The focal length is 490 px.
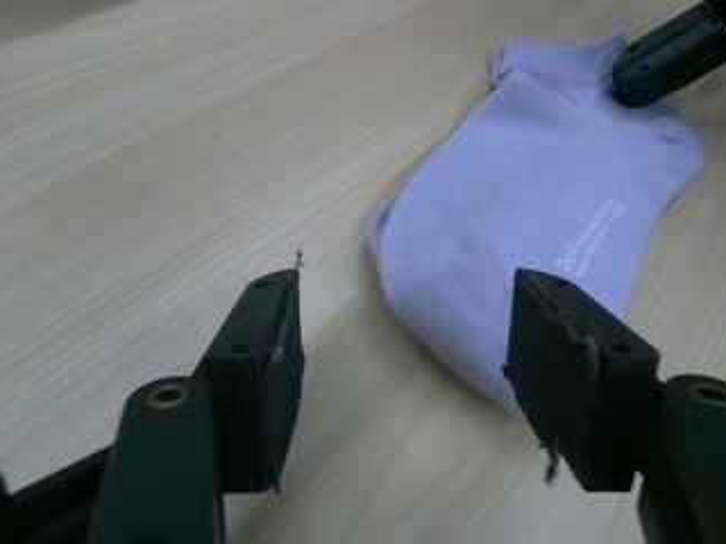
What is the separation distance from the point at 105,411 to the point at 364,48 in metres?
0.164

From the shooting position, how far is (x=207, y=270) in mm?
136

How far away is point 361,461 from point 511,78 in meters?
0.156

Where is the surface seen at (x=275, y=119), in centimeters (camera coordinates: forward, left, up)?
(17.0, 3.0, 5.3)

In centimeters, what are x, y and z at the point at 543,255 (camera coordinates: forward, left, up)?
(16.2, -6.0, 0.6)

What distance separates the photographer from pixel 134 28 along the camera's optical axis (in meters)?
0.173

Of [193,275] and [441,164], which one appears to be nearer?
[193,275]

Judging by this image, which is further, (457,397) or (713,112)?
(713,112)

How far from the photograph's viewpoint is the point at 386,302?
145 mm

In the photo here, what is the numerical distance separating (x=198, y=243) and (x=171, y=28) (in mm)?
93

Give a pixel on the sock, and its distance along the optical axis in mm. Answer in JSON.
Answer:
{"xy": [545, 193], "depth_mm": 175}

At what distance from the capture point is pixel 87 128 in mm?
148

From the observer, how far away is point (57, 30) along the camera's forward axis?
0.535 feet

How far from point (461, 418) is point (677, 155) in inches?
6.23

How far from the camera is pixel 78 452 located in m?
0.107

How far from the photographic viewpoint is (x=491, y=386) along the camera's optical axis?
0.131m

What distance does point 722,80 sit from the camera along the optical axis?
270mm

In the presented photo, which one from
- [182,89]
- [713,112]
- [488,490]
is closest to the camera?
[488,490]
